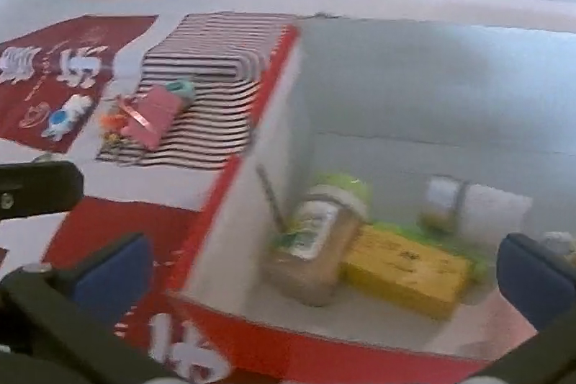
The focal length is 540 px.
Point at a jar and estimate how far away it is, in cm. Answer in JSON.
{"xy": [314, 245], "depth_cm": 31.1}
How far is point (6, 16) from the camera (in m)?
0.653
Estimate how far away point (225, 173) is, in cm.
28.1
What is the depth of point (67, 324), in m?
0.068
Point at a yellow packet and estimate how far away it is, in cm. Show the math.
Position in the image: (407, 270)
Edge pixels: (394, 303), (417, 242)
Span in pixels = √((417 − 394)² + (303 − 242)²) = 65 px
Actual span ≈ 4.0 cm
Depth = focal length × actual span / span in pixels = 540 × 4.0 / 65 = 33.2 cm
